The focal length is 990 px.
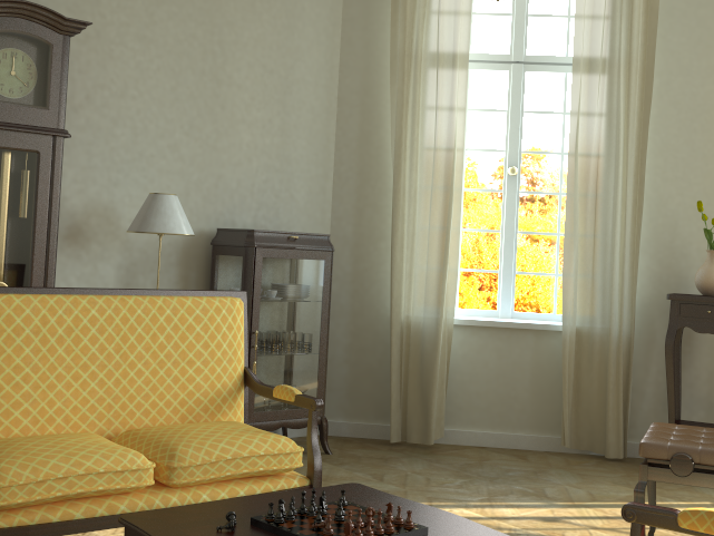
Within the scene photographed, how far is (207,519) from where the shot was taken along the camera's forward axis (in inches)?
114

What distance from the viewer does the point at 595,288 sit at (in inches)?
257

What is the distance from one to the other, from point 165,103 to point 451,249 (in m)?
2.10

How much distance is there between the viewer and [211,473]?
140 inches

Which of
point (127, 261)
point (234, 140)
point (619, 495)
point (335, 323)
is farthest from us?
point (335, 323)

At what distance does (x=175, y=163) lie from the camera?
6.14 meters

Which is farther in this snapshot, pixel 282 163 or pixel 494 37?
pixel 494 37

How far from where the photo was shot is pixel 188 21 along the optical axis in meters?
6.14

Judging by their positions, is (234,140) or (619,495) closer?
(619,495)

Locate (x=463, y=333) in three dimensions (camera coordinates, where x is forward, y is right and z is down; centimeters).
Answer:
(680, 74, 45)

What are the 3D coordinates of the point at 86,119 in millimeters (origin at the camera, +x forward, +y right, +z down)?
(5764, -1579, -866)

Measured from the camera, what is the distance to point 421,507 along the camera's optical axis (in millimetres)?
3151

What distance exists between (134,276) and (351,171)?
68.2 inches

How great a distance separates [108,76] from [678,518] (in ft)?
14.6

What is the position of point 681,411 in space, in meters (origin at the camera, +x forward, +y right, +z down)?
(6.64, 2.18, 0.96)

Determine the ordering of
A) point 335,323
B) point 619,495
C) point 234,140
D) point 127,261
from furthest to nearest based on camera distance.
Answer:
point 335,323, point 234,140, point 127,261, point 619,495

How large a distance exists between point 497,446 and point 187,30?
3.42 meters

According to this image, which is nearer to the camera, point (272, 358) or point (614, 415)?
point (272, 358)

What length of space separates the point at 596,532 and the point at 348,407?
8.04 ft

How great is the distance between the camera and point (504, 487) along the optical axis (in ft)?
18.4

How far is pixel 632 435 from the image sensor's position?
6.68 m

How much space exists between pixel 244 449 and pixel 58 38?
263cm

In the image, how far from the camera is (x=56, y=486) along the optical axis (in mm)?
3207
